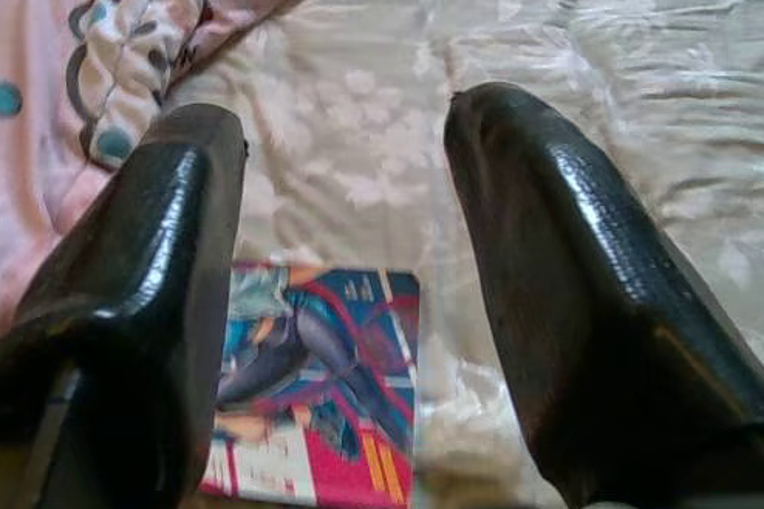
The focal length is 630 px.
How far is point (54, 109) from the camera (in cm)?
48.3
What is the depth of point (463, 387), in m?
0.38
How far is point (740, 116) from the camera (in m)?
0.52
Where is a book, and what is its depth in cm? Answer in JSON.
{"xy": [316, 403], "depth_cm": 36.9}
